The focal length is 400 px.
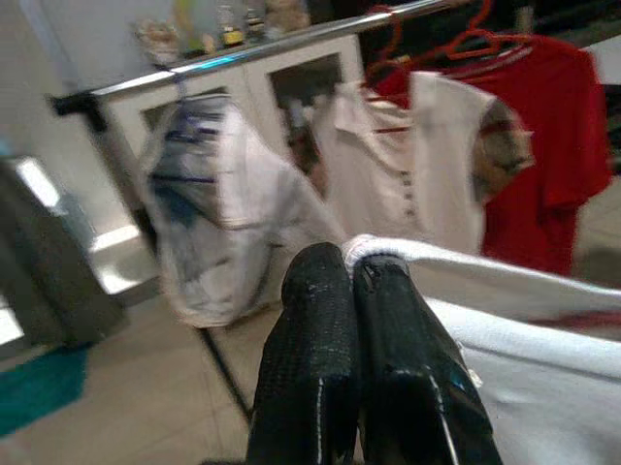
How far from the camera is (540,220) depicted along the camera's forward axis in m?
0.78

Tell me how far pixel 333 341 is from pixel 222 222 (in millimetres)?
452

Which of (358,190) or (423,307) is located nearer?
(423,307)

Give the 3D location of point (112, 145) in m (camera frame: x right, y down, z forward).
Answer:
(-0.264, -0.115, 0.516)

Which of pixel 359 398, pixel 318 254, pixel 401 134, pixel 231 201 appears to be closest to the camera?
pixel 359 398

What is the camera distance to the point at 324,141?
0.70 meters

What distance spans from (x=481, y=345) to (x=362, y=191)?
617 millimetres

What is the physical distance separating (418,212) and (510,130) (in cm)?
19.1

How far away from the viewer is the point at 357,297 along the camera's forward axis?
0.08m

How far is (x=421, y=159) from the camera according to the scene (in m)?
0.65

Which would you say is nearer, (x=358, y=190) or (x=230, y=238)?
(x=230, y=238)

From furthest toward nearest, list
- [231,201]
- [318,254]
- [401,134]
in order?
1. [401,134]
2. [231,201]
3. [318,254]

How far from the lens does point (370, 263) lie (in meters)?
0.09

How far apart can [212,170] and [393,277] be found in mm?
553

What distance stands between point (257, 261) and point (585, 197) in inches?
22.44

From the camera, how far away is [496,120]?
586 mm

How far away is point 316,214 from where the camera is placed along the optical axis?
52.8 centimetres

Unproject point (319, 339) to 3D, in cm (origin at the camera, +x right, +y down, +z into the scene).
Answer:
(0.1, 1.6, 6.2)

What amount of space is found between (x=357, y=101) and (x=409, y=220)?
22.4 centimetres

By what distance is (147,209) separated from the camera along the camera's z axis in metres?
0.57

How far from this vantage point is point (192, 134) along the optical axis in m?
0.58

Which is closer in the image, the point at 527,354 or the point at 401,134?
the point at 527,354

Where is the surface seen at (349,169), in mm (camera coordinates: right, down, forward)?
(62, -113, 696)
